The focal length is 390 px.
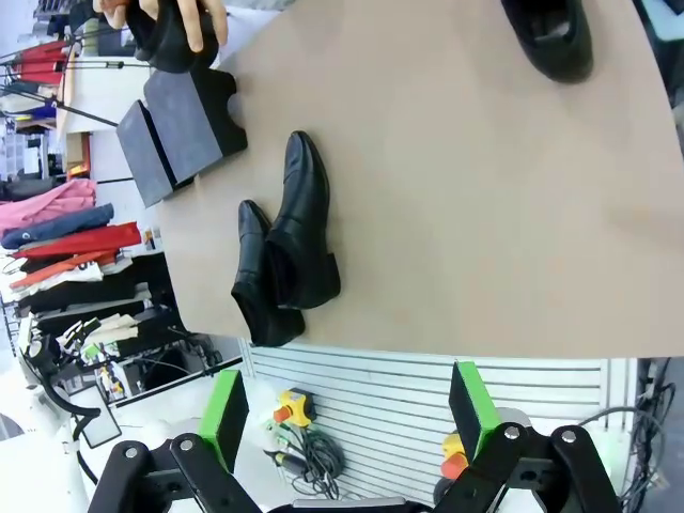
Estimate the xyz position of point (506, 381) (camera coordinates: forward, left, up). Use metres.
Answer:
(0.589, -0.277, -0.197)

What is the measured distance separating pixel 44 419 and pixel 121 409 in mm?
492

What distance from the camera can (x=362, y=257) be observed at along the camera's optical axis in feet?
1.876

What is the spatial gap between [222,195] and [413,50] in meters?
0.514

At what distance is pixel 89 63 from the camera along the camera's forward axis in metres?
2.481

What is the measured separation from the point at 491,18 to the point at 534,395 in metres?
0.555

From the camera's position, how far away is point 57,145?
17.196ft

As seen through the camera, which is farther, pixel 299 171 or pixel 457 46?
pixel 299 171

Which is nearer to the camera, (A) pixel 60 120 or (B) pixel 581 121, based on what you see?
(B) pixel 581 121

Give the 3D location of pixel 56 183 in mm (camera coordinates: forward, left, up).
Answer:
(1929, 1778, 500)

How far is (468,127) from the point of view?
1.373ft

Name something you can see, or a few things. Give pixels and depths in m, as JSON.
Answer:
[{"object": "clothes rack", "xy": [64, 229], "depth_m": 1.741}]

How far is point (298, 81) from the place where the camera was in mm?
581

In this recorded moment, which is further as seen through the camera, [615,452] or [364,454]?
[364,454]

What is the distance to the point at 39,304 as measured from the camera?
158.5 centimetres

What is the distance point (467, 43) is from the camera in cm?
38.8

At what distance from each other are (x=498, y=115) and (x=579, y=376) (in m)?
0.403

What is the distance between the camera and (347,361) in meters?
0.846
